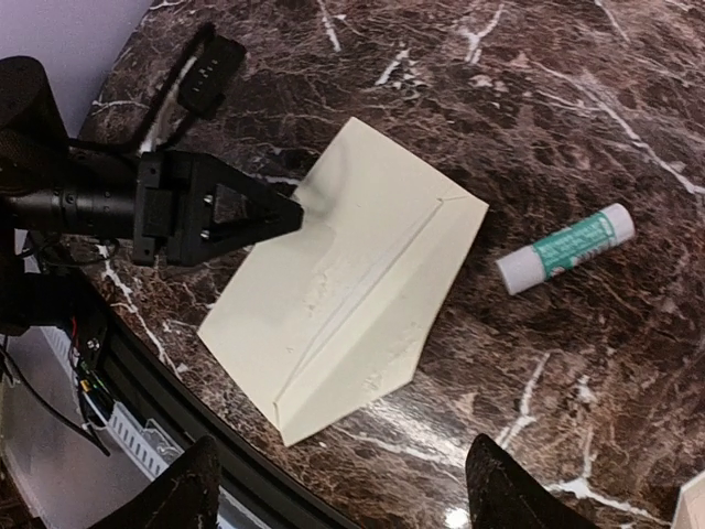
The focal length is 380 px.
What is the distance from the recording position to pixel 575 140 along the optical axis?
0.212 metres

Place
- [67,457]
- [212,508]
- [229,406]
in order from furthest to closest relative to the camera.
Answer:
[67,457], [229,406], [212,508]

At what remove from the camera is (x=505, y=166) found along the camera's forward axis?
22.9 cm

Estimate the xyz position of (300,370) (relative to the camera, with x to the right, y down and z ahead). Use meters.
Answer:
(-0.030, 0.076, 0.263)

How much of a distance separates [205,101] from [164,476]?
0.657ft

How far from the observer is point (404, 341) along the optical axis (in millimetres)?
215

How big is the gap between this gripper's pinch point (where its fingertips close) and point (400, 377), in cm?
11.5

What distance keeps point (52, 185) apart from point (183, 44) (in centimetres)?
27.9

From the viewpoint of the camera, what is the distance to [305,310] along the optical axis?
10.49 inches

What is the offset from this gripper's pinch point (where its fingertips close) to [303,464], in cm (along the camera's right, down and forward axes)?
(-3.0, 9.9, 16.4)

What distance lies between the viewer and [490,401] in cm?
21.7

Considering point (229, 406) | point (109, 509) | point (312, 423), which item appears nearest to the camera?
point (312, 423)

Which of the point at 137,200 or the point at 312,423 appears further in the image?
the point at 312,423

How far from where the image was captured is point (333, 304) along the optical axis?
10.22 inches

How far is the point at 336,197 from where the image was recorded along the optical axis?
10.58 inches

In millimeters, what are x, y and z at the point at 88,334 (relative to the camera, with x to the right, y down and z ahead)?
(-285, 78, 355)

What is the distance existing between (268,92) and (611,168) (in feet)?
0.920

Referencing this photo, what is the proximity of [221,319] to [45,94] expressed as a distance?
0.693 ft

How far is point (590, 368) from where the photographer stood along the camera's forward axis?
0.196m

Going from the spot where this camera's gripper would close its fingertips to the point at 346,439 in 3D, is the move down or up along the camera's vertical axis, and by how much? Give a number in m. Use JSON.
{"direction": "down", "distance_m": 0.071}

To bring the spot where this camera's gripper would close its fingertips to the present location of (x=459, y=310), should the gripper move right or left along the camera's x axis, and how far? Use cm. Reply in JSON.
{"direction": "right", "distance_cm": 7.4}

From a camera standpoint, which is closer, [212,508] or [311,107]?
[212,508]

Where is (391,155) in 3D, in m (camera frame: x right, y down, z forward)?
(0.035, -0.077, 0.258)

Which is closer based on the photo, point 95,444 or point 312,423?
point 312,423

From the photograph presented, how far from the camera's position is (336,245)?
0.264m

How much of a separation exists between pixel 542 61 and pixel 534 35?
25 millimetres

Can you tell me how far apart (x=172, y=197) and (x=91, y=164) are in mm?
67
